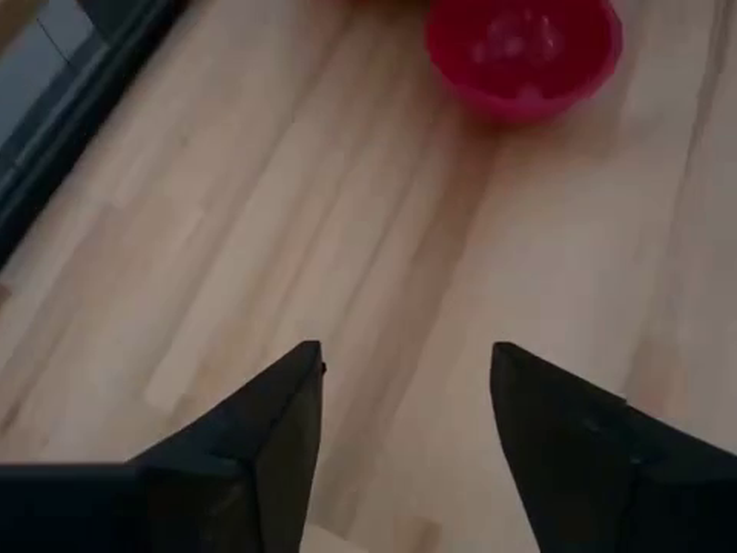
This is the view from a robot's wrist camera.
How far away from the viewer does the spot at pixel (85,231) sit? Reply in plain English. Its depth is about 33.0 centimetres.
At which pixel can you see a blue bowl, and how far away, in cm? I'd need a view that shows the blue bowl, and this one doesn't.
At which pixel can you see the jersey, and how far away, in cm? This photo doesn't show any jersey.
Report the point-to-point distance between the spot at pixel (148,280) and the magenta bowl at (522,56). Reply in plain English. About 28.5 centimetres apart.
